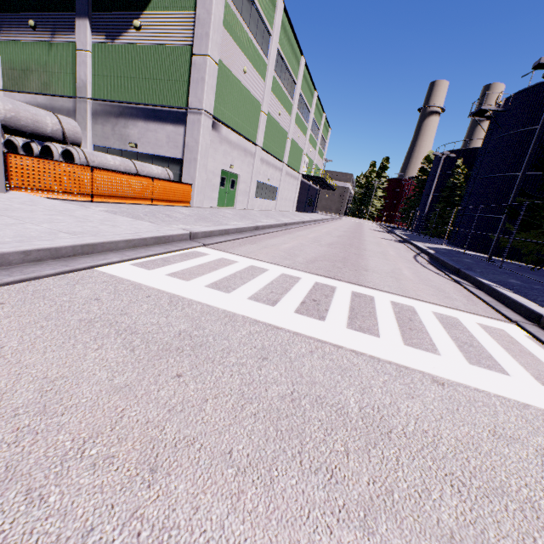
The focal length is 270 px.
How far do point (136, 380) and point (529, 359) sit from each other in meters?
4.63

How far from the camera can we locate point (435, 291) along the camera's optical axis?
6.37m

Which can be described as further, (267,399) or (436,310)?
(436,310)

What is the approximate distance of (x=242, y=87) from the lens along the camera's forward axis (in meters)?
17.9

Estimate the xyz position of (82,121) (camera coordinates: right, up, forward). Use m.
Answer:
(-11.76, 9.32, 16.91)

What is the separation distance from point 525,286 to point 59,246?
12843mm

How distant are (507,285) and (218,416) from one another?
10.9 metres

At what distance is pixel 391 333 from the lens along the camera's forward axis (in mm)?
3586

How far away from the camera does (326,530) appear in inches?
49.8

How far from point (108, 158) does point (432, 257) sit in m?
14.9

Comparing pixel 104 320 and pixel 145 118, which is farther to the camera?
pixel 145 118

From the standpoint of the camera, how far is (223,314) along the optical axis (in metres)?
3.27

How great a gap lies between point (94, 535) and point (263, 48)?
2517 cm

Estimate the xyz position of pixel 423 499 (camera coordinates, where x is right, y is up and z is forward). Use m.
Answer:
(0.83, -1.25, 1.49)

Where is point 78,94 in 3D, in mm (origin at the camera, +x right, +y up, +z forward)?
(-11808, 10822, 16609)

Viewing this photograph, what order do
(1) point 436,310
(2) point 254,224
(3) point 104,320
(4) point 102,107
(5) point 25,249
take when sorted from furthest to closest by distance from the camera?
(4) point 102,107, (2) point 254,224, (1) point 436,310, (5) point 25,249, (3) point 104,320

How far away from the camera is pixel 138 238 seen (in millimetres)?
5160

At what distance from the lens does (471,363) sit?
3.16 m

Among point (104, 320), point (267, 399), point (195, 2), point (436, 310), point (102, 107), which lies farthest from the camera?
point (102, 107)

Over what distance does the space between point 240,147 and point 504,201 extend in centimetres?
2004

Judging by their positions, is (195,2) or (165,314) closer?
(165,314)

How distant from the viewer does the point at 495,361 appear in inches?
131

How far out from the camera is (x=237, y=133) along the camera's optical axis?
60.0 feet
